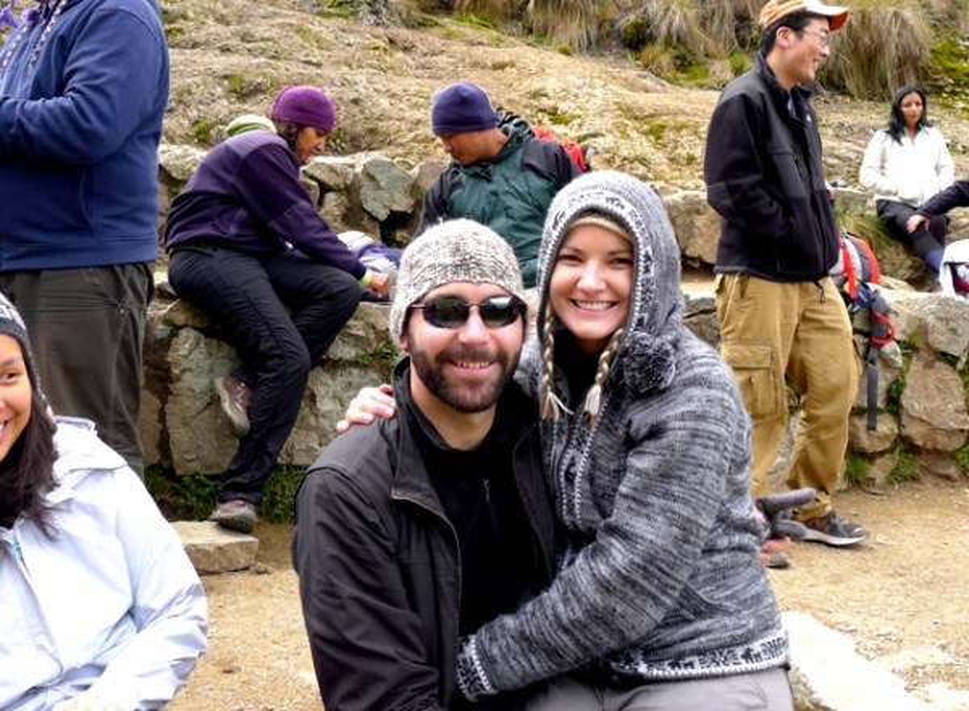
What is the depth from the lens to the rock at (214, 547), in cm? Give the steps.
Opposite edges: (170, 523), (255, 562)
True size parallel to the image plane ≈ 36.5 cm
Size in pixels = √((255 − 170)² + (562 − 523)²) = 94 px
Focal length ≈ 1140 px
Distance = focal length × true size ÷ size in pixels = 1140 × 36.5 ÷ 94 = 442.7 cm
